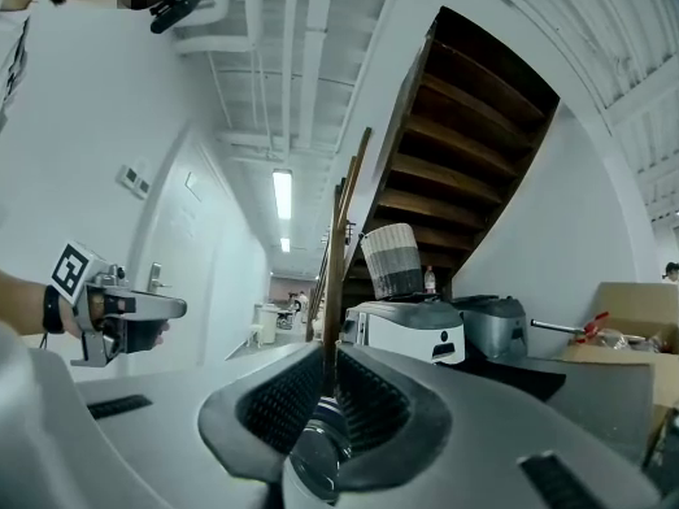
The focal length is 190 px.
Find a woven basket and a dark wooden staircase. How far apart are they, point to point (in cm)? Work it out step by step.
Woven basket: at (396, 260), depth ≈ 111.6 cm
Dark wooden staircase: at (486, 101), depth ≈ 98.1 cm
Gap in the image plane ≈ 132.8 cm
Depth gap = 111.6 - 98.1 = 13.5 cm
Total distance = sqrt(gap in the image plane^2 + depth gap^2) = sqrt(132.8^2 + 13.5^2) = 133.5 cm
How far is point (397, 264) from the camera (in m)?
1.110
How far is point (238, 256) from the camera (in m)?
2.578
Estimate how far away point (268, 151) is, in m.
1.827
